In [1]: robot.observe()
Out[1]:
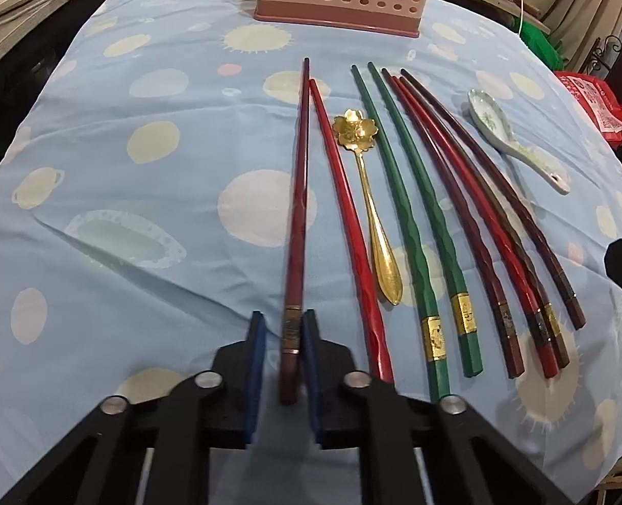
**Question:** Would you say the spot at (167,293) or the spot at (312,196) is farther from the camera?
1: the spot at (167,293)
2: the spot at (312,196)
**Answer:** 2: the spot at (312,196)

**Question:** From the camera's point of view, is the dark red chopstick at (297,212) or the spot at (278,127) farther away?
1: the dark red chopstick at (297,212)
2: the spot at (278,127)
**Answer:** 2: the spot at (278,127)

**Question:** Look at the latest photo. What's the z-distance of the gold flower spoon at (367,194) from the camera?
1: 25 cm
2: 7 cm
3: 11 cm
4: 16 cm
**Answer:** 4: 16 cm

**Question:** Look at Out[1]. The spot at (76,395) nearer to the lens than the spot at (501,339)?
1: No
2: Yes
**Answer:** 2: Yes

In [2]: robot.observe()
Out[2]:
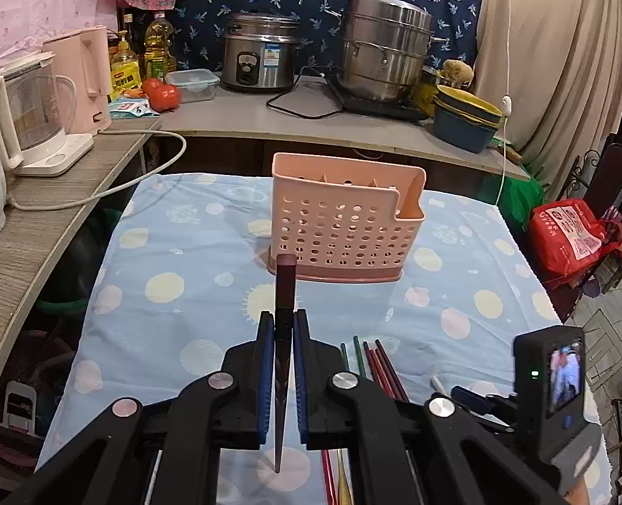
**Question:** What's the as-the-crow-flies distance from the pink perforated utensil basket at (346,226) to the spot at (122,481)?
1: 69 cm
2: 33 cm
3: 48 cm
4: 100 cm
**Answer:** 2: 33 cm

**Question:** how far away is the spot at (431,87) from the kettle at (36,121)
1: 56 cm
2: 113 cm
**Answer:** 2: 113 cm

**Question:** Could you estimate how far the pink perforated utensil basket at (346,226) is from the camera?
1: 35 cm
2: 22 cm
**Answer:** 1: 35 cm

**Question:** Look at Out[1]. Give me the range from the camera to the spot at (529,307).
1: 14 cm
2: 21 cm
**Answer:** 1: 14 cm

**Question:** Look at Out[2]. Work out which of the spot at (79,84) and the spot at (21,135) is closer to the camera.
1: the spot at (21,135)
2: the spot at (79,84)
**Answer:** 1: the spot at (21,135)

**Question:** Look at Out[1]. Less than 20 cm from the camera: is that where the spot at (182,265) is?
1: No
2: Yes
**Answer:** 2: Yes

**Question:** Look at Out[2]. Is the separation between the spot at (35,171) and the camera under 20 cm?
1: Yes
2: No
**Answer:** 2: No

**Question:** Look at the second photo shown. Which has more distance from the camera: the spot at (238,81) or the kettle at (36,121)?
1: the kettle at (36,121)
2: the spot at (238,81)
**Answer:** 2: the spot at (238,81)

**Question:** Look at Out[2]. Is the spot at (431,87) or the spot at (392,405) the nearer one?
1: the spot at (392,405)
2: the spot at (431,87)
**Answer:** 1: the spot at (392,405)

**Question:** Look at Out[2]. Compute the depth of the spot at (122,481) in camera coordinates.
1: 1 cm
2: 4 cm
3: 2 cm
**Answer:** 2: 4 cm

